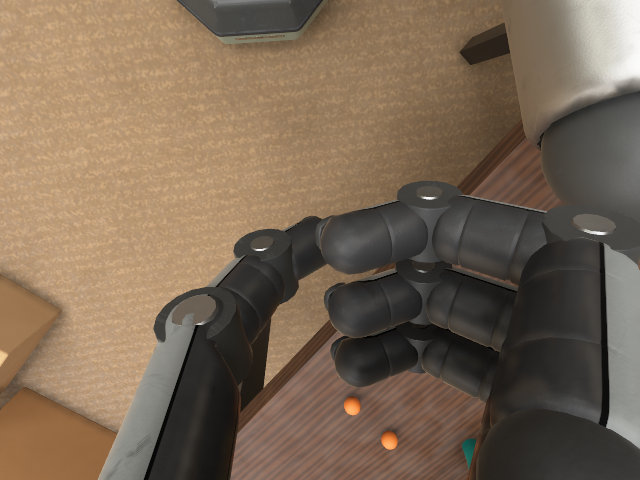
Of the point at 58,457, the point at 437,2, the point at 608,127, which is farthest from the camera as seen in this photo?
the point at 58,457

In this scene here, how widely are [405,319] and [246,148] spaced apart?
1199mm

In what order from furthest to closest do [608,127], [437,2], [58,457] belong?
[58,457], [437,2], [608,127]

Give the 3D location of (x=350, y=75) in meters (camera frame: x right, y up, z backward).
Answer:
(0.101, 0.542, -1.165)

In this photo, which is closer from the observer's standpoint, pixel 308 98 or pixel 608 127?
pixel 608 127

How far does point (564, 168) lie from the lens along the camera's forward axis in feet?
0.514

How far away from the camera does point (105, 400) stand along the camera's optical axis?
150.7 centimetres

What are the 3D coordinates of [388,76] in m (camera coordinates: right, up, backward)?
(0.228, 0.543, -1.174)

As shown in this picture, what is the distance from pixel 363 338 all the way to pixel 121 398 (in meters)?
1.764

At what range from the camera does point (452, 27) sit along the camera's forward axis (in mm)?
1140

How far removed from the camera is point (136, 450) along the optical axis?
0.062m

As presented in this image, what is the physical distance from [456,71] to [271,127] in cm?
64.8

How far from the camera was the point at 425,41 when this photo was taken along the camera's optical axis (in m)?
1.148

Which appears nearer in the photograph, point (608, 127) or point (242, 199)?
point (608, 127)

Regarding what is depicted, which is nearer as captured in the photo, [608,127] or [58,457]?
[608,127]

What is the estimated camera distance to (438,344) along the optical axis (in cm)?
10.7

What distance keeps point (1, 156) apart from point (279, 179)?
917 millimetres

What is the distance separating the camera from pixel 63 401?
1.494 m

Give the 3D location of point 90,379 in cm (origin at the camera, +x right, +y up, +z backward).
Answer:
(-95.4, -58.0, -146.9)

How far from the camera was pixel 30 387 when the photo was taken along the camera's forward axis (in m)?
1.461

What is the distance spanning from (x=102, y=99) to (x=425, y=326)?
1.348 m

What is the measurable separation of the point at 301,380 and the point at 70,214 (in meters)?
1.132

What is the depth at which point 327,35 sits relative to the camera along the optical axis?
1.123 meters
